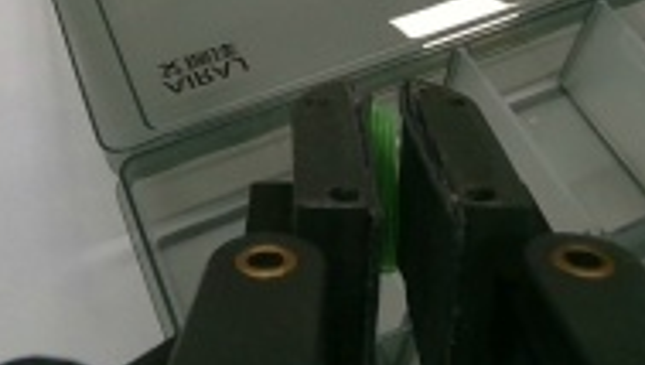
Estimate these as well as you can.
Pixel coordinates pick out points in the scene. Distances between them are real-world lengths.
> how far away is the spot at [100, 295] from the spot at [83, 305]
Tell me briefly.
Straight line: 0.5 cm.
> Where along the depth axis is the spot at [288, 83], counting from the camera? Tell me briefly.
Roughly 22.1 cm.
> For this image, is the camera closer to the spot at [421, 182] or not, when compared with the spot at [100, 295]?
Yes
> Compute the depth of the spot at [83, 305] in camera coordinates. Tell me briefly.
20.5 cm, roughly.
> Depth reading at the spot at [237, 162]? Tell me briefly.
Looks like 21.6 cm.
